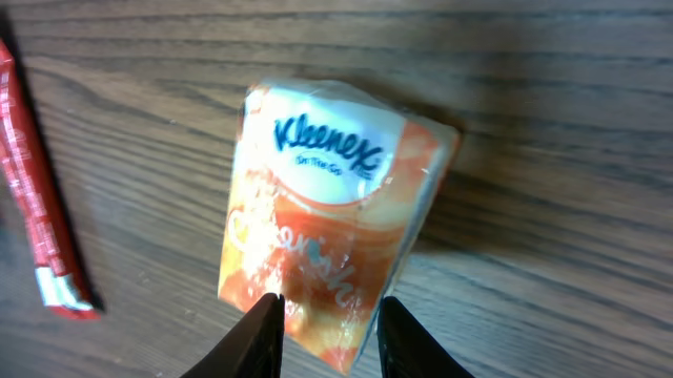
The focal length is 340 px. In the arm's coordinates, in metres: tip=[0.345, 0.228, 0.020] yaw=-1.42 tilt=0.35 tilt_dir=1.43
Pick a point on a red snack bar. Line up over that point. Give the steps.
Red snack bar: pixel (61, 282)
Spot straight below the gripper: (332, 312)
Offset right in the image ≈ -0.156 m
Offset up in the image ≈ -0.040 m, after correcting for the viewing angle (in raw pixels, the point is above the landing spot)
Image right, in the arm's axes = (cos(yaw), sin(yaw)) = (cos(-1.42), sin(-1.42)) = (0.150, -0.989)
Image up, in the arm's axes = (-sin(yaw), cos(yaw)) = (0.989, 0.150)
Move = offset right × image right + offset up × image up = -0.156 × (0.150, -0.989) + (-0.040) × (0.989, 0.150) = (-0.063, 0.148) m
Goal = tip + move = (0.345, 0.228) + (-0.063, 0.148) = (0.282, 0.376) m
Distance to move = √((-0.063)² + 0.148²) = 0.161 m
Lined up before moving (within 0.02 m)? 0.161 ≥ 0.02, so no
